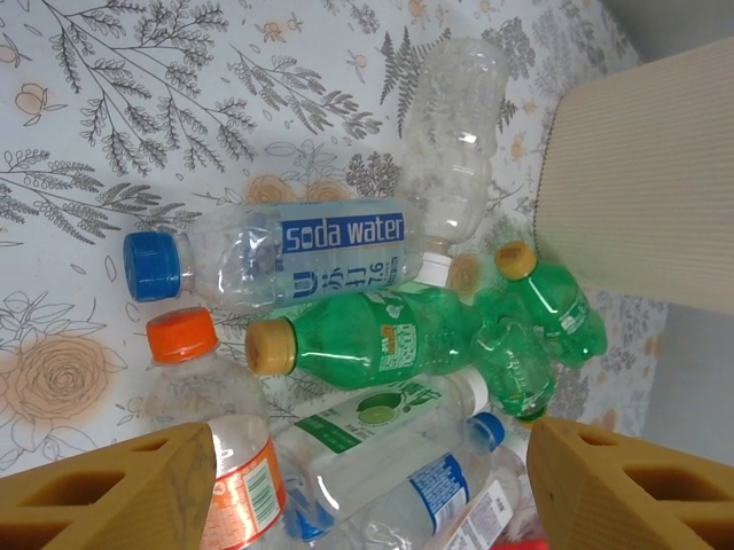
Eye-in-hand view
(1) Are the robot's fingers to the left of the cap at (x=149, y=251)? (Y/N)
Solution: N
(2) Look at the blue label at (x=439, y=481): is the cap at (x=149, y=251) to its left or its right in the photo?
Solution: left
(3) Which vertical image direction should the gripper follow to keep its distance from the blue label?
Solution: up
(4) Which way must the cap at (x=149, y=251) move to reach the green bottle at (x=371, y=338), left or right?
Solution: right
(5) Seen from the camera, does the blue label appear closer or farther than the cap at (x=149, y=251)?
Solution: farther
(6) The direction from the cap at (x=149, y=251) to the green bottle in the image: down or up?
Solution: down
